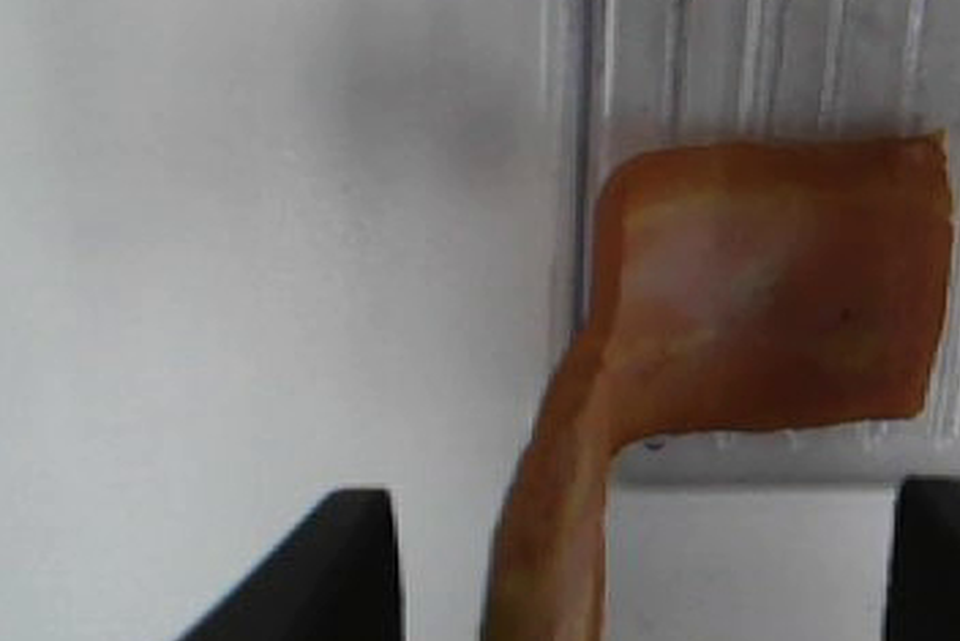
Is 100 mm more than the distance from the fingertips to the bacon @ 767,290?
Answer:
yes
